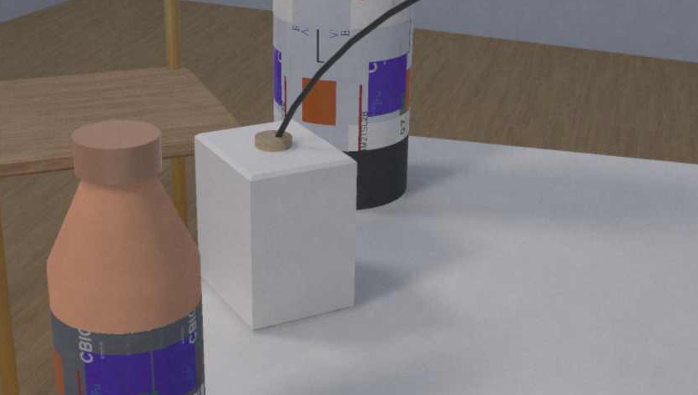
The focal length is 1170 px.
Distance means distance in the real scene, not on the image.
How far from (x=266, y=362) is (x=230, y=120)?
1.384 metres

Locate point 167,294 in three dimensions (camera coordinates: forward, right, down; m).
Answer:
(0.403, -0.063, 0.033)

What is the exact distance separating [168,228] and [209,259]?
225mm

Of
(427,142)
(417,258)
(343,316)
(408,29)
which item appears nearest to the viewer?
(343,316)

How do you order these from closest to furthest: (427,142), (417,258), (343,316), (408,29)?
(343,316) < (417,258) < (408,29) < (427,142)

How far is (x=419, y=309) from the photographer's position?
61.9cm

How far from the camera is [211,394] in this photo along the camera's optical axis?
0.538 metres

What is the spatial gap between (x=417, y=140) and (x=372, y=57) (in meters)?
0.168

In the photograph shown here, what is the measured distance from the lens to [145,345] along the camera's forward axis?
40.5cm

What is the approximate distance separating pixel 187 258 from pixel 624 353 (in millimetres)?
262

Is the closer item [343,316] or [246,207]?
[246,207]

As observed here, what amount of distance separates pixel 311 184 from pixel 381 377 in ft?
0.330

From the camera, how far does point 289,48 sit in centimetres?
71.6

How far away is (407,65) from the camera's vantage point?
732 millimetres

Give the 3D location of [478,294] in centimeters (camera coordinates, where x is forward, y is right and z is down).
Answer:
(63.7, 7.1, 5.3)

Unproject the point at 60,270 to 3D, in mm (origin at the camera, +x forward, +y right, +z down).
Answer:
(403, -99, 25)

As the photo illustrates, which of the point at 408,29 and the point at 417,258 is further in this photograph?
the point at 408,29

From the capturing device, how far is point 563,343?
0.588m

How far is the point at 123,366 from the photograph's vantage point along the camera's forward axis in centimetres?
40.6

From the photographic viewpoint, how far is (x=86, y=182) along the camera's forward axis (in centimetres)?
40.0

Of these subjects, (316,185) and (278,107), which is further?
(278,107)

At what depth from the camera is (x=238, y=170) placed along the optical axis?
0.573 meters

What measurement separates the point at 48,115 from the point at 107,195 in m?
1.598
